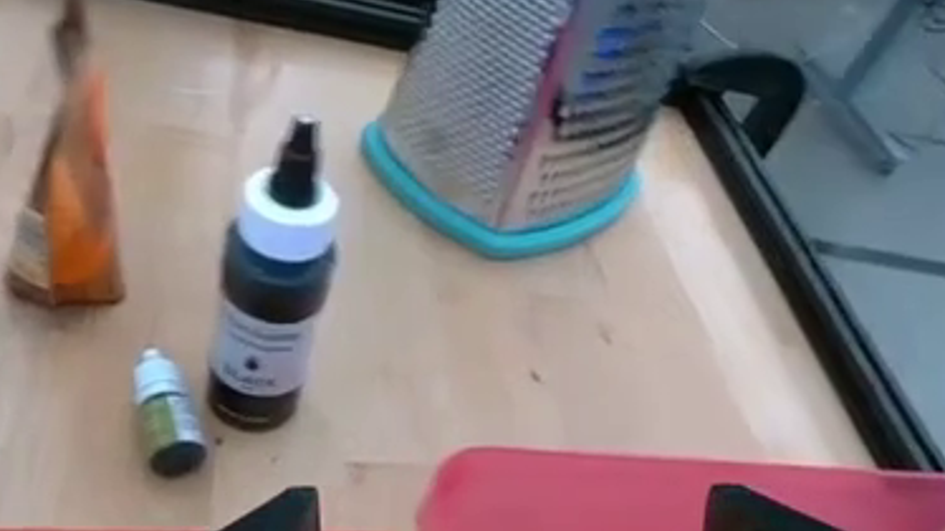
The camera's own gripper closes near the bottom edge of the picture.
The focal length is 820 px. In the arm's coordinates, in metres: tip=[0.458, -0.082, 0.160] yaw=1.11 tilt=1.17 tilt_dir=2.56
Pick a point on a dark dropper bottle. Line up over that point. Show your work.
Dark dropper bottle: at (271, 292)
Where the gripper would land: below the picture
Offset right in the picture ≈ -0.040 m
Offset up in the picture ≈ 0.130 m
Picture right, in the arm's axes = (cos(yaw), sin(yaw)) = (cos(1.11), sin(1.11)) = (0.445, 0.896)
Picture up, in the arm's axes = (-sin(yaw), cos(yaw)) = (-0.896, 0.445)
Move = offset right × picture right + offset up × picture up = -0.040 × (0.445, 0.896) + 0.130 × (-0.896, 0.445) = (-0.134, 0.022) m
Target = tip + move = (0.458, -0.082) + (-0.134, 0.022) = (0.324, -0.060) m
Distance to move = √((-0.134)² + 0.022²) = 0.136 m
Lined up before the move (within 0.02 m)? 0.136 ≥ 0.02, so no
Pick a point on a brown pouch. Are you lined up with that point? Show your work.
Brown pouch: at (66, 206)
Where the gripper would land: below the picture
Offset right in the picture ≈ -0.110 m
Offset up in the picture ≈ 0.164 m
Picture right, in the arm's axes = (cos(yaw), sin(yaw)) = (cos(1.11), sin(1.11)) = (0.445, 0.896)
Picture up, in the arm's axes = (-sin(yaw), cos(yaw)) = (-0.896, 0.445)
Move = offset right × picture right + offset up × picture up = -0.110 × (0.445, 0.896) + 0.164 × (-0.896, 0.445) = (-0.196, -0.026) m
Target = tip + move = (0.458, -0.082) + (-0.196, -0.026) = (0.262, -0.108) m
Distance to move = √((-0.196)² + (-0.026)²) = 0.198 m
Lined up (within 0.02 m)? 0.198 ≥ 0.02, so no
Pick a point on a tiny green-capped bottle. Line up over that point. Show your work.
Tiny green-capped bottle: at (160, 413)
Where the gripper would land: below the picture
Offset right in the picture ≈ -0.069 m
Offset up in the picture ≈ 0.120 m
Picture right, in the arm's axes = (cos(yaw), sin(yaw)) = (cos(1.11), sin(1.11)) = (0.445, 0.896)
Picture up, in the arm's axes = (-sin(yaw), cos(yaw)) = (-0.896, 0.445)
Move = offset right × picture right + offset up × picture up = -0.069 × (0.445, 0.896) + 0.120 × (-0.896, 0.445) = (-0.138, -0.008) m
Target = tip + move = (0.458, -0.082) + (-0.138, -0.008) = (0.320, -0.090) m
Distance to move = √((-0.138)² + (-0.008)²) = 0.138 m
Lined up before the move (within 0.02 m)? 0.138 ≥ 0.02, so no
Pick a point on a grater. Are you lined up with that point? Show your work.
Grater: at (541, 74)
Where the gripper would land: below the picture
Offset right in the picture ≈ 0.051 m
Offset up in the picture ≈ 0.275 m
Picture right, in the arm's axes = (cos(yaw), sin(yaw)) = (cos(1.11), sin(1.11)) = (0.445, 0.896)
Picture up, in the arm's axes = (-sin(yaw), cos(yaw)) = (-0.896, 0.445)
Move = offset right × picture right + offset up × picture up = 0.051 × (0.445, 0.896) + 0.275 × (-0.896, 0.445) = (-0.224, 0.168) m
Target = tip + move = (0.458, -0.082) + (-0.224, 0.168) = (0.234, 0.086) m
Distance to move = √((-0.224)² + 0.168²) = 0.280 m
Lined up (within 0.02 m)? 0.280 ≥ 0.02, so no
